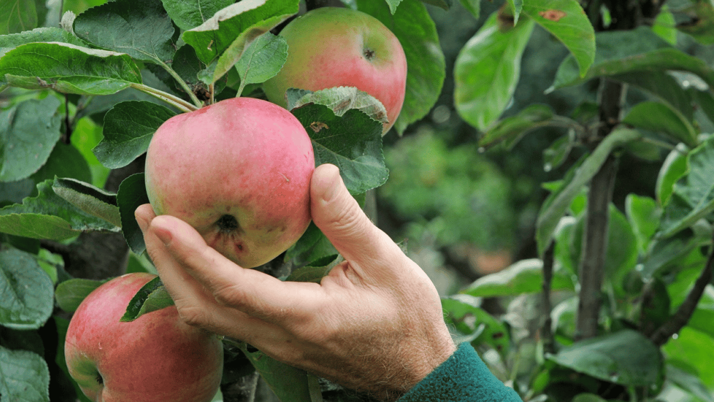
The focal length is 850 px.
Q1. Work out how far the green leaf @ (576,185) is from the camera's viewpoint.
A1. It's about 67.3 cm away.

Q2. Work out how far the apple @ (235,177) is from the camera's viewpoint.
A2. It's about 36.2 cm away.

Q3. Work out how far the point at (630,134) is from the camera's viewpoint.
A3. It's about 73.8 cm away.

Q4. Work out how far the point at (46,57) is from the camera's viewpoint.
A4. It's about 36.8 cm away.

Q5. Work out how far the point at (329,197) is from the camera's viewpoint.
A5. It's about 38.1 cm away.

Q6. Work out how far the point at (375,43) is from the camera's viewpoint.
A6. It's about 45.9 cm away.

